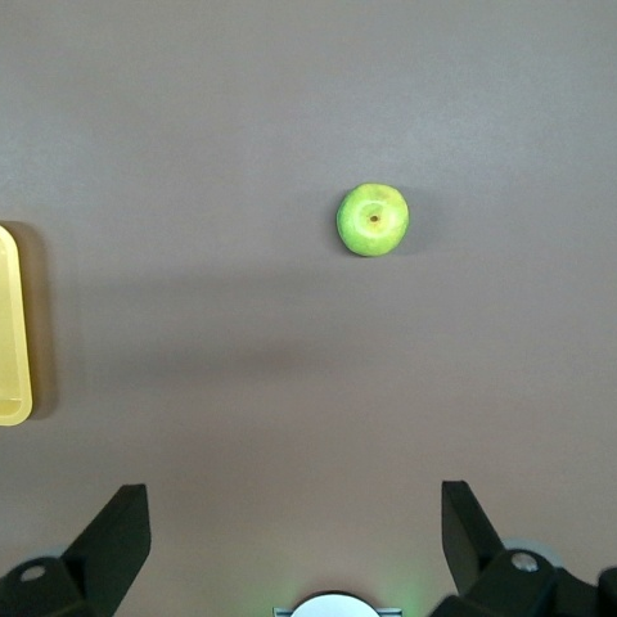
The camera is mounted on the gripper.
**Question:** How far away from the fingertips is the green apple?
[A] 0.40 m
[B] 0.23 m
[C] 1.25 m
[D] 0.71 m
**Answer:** A

